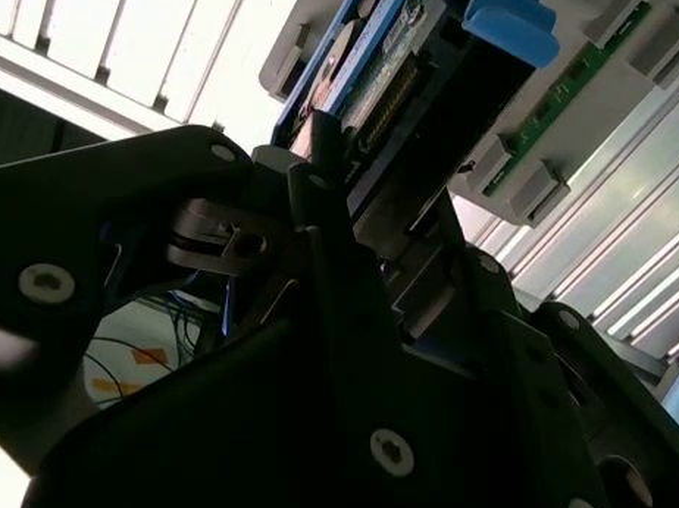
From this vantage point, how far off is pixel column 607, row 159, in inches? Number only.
14.9
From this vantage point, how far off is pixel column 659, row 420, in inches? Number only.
4.1
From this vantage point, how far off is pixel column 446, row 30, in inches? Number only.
4.8
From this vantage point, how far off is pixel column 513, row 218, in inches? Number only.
15.5
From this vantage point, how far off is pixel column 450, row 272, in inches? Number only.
5.1
